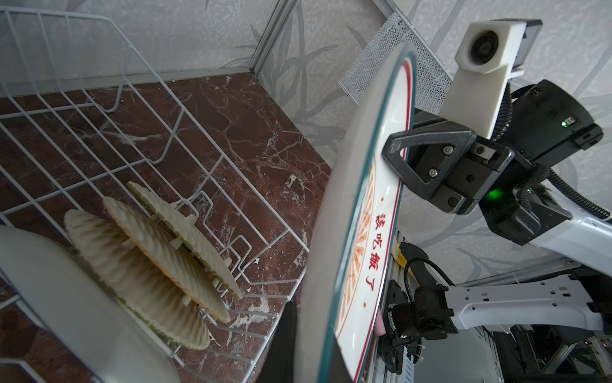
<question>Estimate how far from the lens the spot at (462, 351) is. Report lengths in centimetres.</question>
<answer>roughly 66 cm</answer>
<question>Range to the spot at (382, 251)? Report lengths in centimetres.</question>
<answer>roughly 20 cm</answer>
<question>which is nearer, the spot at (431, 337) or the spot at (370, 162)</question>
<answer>the spot at (370, 162)</answer>
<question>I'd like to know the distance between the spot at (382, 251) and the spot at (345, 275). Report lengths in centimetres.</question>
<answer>roughly 15 cm</answer>
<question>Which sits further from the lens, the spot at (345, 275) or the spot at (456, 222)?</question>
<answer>the spot at (456, 222)</answer>
